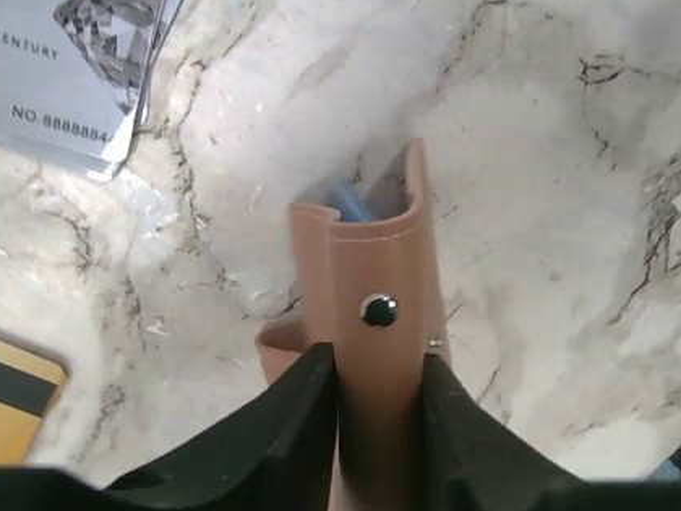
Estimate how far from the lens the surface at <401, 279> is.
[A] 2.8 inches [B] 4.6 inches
[B]
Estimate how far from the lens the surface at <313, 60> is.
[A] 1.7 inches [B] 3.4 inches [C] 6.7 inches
[C]
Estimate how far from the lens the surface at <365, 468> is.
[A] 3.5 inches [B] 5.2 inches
[B]
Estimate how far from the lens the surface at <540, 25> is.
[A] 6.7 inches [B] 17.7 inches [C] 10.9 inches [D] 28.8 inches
[A]
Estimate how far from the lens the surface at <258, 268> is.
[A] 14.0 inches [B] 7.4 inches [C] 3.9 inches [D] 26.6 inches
[B]
